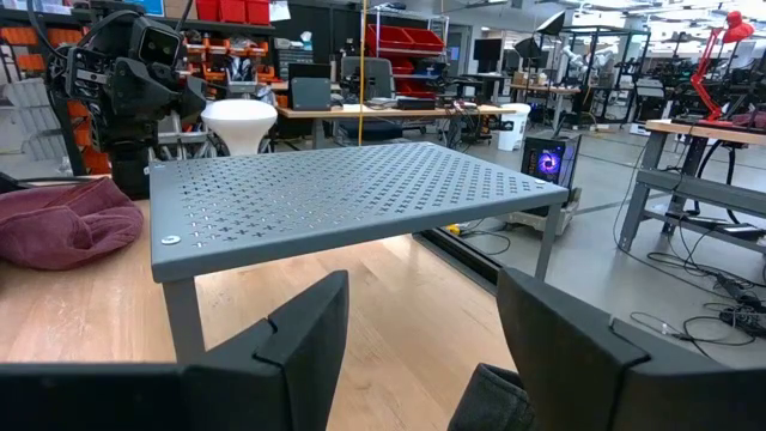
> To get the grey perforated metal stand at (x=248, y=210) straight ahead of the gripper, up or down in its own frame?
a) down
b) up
a
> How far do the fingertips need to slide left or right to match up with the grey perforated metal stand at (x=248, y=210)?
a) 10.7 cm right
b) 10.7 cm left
b
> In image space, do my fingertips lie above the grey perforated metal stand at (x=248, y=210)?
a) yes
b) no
b
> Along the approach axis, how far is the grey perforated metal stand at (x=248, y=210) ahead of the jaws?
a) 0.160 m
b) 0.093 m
a
